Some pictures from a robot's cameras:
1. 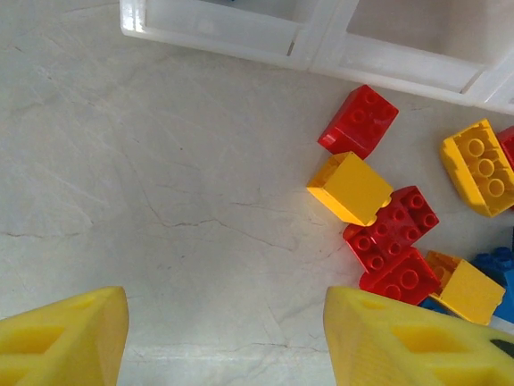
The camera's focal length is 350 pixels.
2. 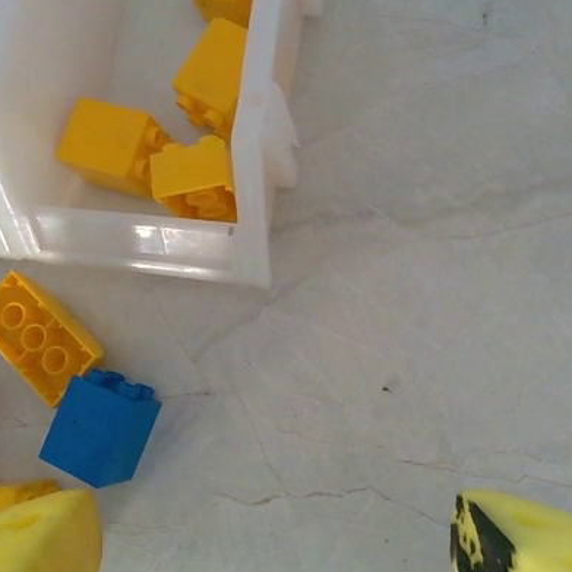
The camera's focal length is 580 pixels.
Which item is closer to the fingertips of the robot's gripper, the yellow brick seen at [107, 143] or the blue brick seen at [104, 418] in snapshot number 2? blue brick
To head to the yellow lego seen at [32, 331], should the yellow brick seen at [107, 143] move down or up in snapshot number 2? down
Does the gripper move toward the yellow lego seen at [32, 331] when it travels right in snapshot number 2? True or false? False.
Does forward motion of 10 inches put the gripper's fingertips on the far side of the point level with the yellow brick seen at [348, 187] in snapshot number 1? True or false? True.
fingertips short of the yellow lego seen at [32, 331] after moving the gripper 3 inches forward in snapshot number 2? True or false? True.
